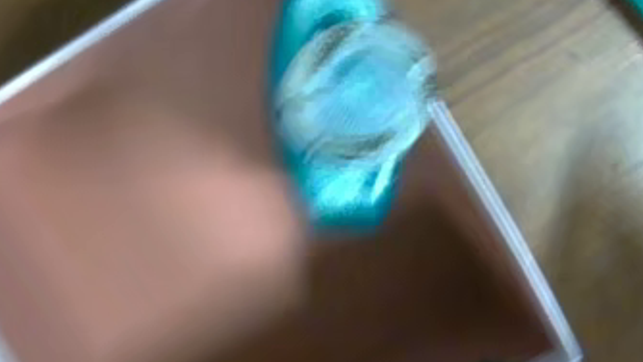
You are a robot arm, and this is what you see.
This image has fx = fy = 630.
Q1. Estimate how far from the lens the surface at (29, 6) is. A rough figure will do.
A1. 29 cm

Q2. Checking: how far is the surface at (362, 70) from the surface at (29, 6)? A rough figure will do.
A2. 21 cm

Q3. Which one is deeper in the image, the surface at (362, 70) or the surface at (129, 156)?
A3. The surface at (129, 156)

Q4. Distance between the surface at (129, 156) and the surface at (462, 68) please
A rough figure will do.
A4. 17 cm

Q5. how far away is the surface at (570, 235) from the surface at (378, 278)
A rough figure will do.
A5. 9 cm

